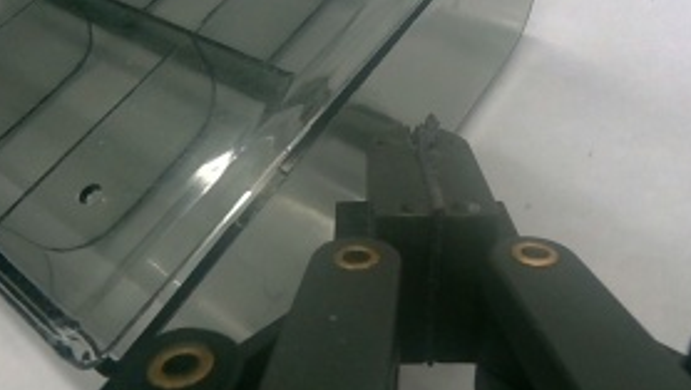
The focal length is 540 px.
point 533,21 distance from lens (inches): 5.7
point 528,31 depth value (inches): 5.6
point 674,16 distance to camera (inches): 5.3
